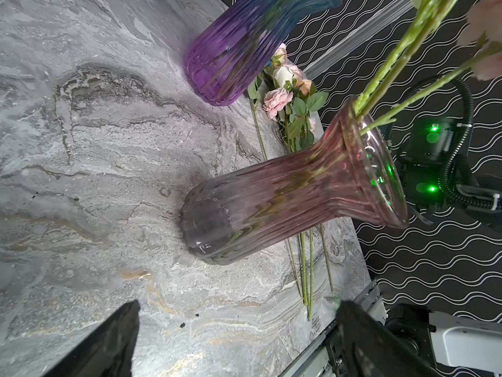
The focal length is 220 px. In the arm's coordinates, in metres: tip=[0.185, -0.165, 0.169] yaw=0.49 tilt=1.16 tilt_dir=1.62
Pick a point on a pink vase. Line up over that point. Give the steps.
Pink vase: pixel (251, 207)
Going straight down, the gripper lands at: (114, 317)
Offset right in the picture ≈ 0.064 m
Offset up in the picture ≈ 0.085 m
Picture right, in the arm's axes = (cos(yaw), sin(yaw)) = (cos(0.49), sin(0.49)) = (0.882, 0.471)
Picture up, in the arm's axes = (-sin(yaw), cos(yaw)) = (-0.471, 0.882)
Move = offset right * picture right + offset up * picture up = 0.064 * (0.882, 0.471) + 0.085 * (-0.471, 0.882) = (0.016, 0.105) m
Goal = tip + move = (0.185, -0.165) + (0.016, 0.105) = (0.201, -0.060) m
Distance to move = sqrt(0.016^2 + 0.105^2) = 0.106 m
Already lined up (within 0.02 m)? 0.106 >= 0.02, so no
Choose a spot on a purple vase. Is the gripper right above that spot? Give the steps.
Purple vase: pixel (231, 52)
Going straight down, the gripper lands at: (114, 317)
Offset right in the picture ≈ 0.050 m
Offset up in the picture ≈ 0.319 m
Picture right, in the arm's axes = (cos(yaw), sin(yaw)) = (cos(0.49), sin(0.49)) = (0.882, 0.471)
Picture up, in the arm's axes = (-sin(yaw), cos(yaw)) = (-0.471, 0.882)
Move = offset right * picture right + offset up * picture up = 0.050 * (0.882, 0.471) + 0.319 * (-0.471, 0.882) = (-0.106, 0.305) m
Goal = tip + move = (0.185, -0.165) + (-0.106, 0.305) = (0.079, 0.140) m
Distance to move = sqrt((-0.106)^2 + 0.305^2) = 0.323 m
Lined up (within 0.02 m)? 0.323 >= 0.02, so no
